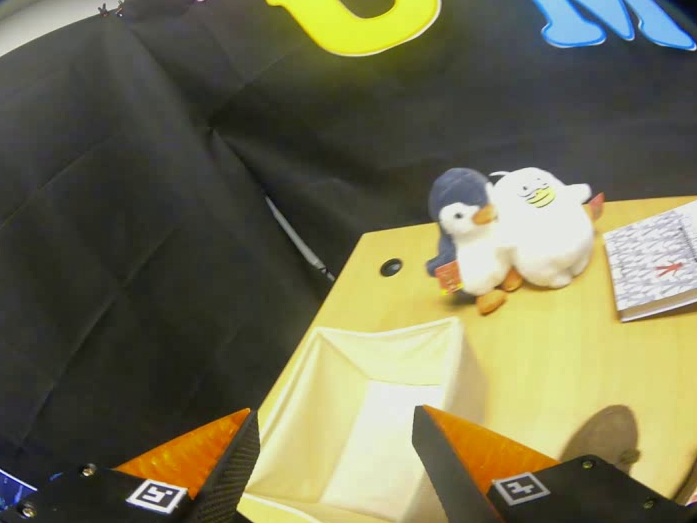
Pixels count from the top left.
Which is farther from the spot the photo was taken from, the spot at pixel (84,113) or the open storage box at (365,411)? Answer in a sentence.
The spot at pixel (84,113) lies farther out.
How far from the camera would you say the plush toys at (515,231) is? Roughly is fine. Tell me briefly.
Looks like 41 centimetres.
Q: distance between the spot at pixel (205,73) and the plush toys at (515,231)? Roughly is fine. Tell me briefly.
Straight line: 87 centimetres.
the depth at the spot at pixel (205,73)? Roughly is fine. Answer in a sentence.
I'd say 69 centimetres.
Which is nearer to us in this shot, the spot at pixel (175,284) or the spot at pixel (400,383)? Answer in a sentence.
I'd say the spot at pixel (400,383).
